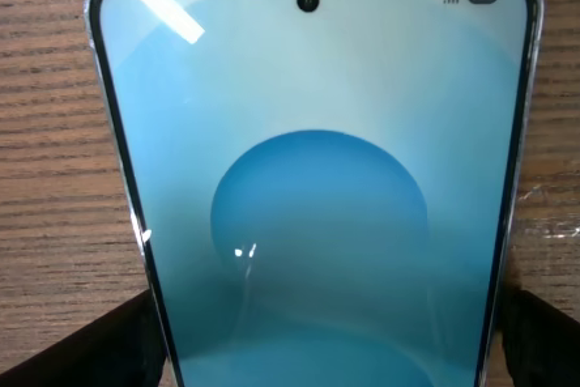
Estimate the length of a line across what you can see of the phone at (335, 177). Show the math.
Physical size ≈ 7.1 cm
Edge pixels: (124, 177), (515, 177)
Size in pixels = 515 - 124 = 391 px
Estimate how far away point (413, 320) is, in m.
0.087
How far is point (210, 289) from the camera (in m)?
0.083
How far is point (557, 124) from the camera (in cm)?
8.0
